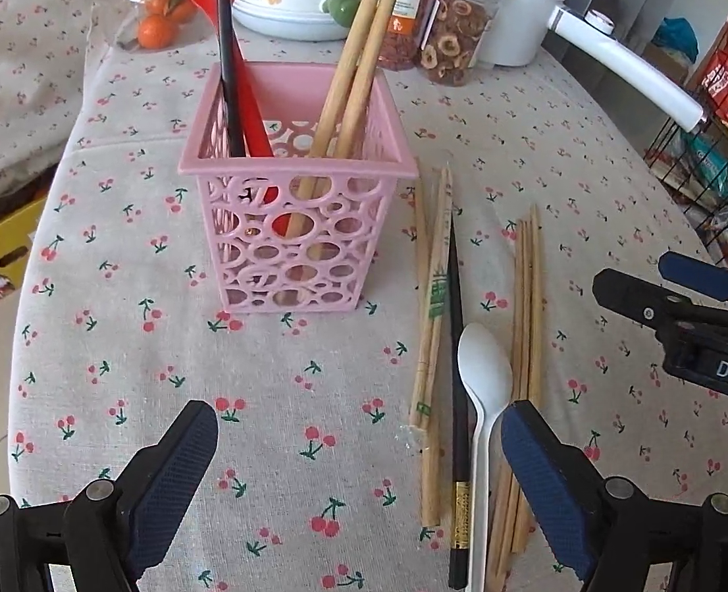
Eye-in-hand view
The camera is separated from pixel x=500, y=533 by 16.0 cm.
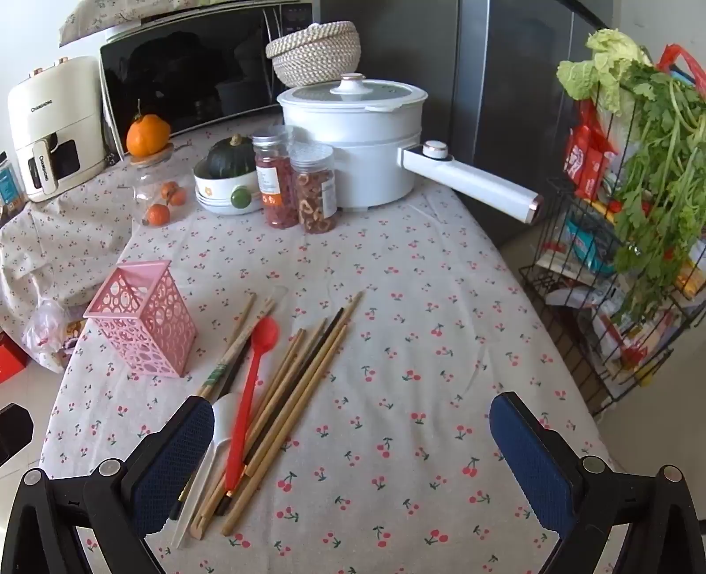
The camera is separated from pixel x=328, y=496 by 22.3 cm.
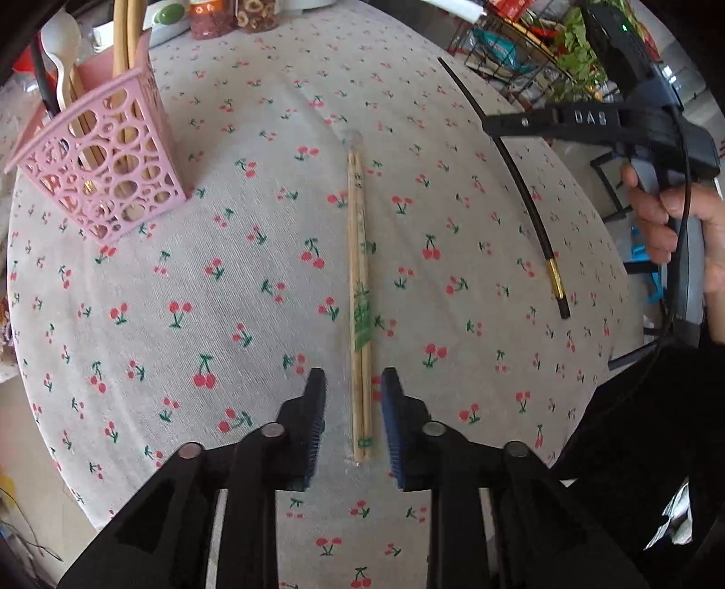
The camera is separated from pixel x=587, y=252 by 21.2 cm.
